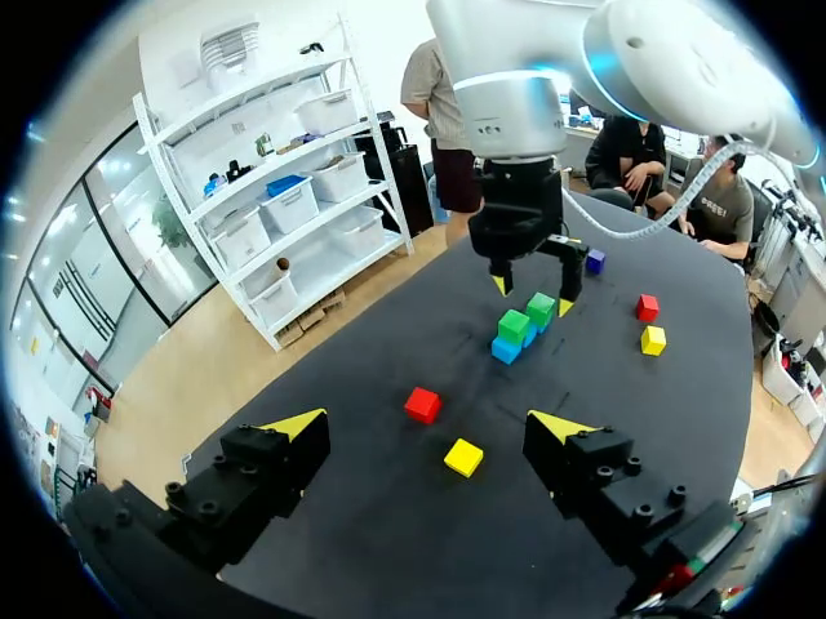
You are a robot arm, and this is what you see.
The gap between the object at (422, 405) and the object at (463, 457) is 4.7 cm.
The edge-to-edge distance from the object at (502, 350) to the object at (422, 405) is 9.3 cm.
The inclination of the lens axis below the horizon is 43°.
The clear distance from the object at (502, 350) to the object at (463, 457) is 12.3 cm.
